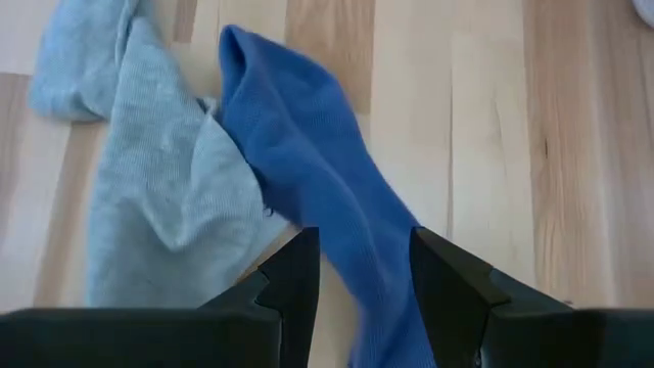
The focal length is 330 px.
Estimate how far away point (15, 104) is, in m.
0.144
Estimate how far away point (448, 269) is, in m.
0.075
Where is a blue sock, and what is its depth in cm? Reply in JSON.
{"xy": [306, 175], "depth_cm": 13.1}
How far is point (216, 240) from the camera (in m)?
0.128
